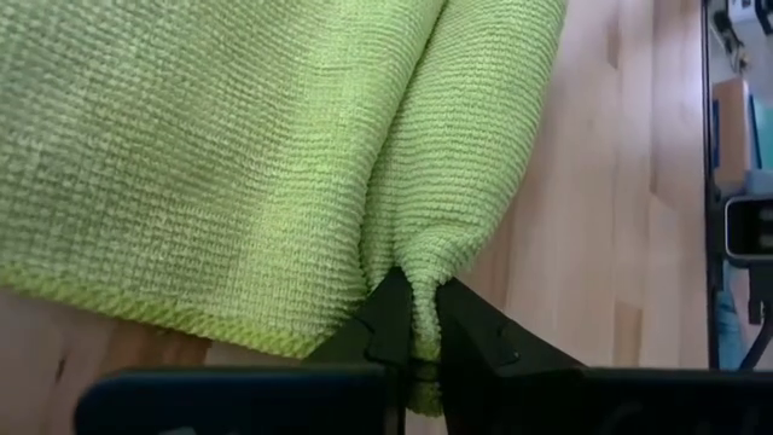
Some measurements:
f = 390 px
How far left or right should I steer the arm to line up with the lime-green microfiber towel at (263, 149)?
Left 0.041 m

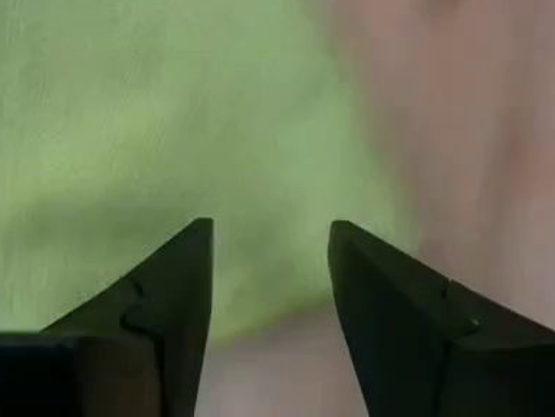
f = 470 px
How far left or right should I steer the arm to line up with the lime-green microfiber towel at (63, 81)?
Left 0.055 m

